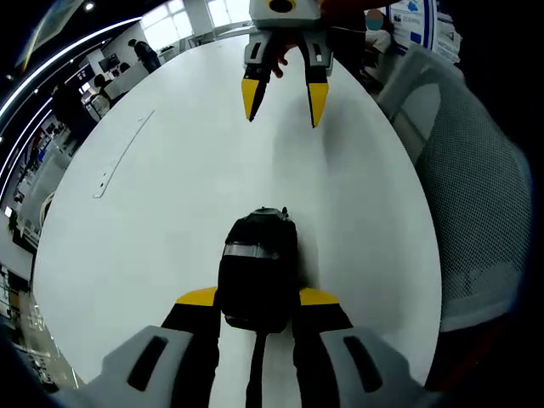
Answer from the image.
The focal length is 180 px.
Input: Compute the norm of the vector from the tape measure located at [257, 271] to the spot at [240, 102]. In inches, please.
Output: 13.6
Input: Checking: how far is the power strip located at [121, 152] from the spot at [405, 265], in inches?
Output: 22.7
Input: Which lies at the greater depth: the power strip located at [121, 152] or the tape measure located at [257, 271]?
Output: power strip
Input: What's the distance to the spot at [317, 286] from the camera position, in inches?
Output: 6.0
Input: How far is the spot at [199, 167] from the spot at [197, 216], in inches?
Output: 3.2
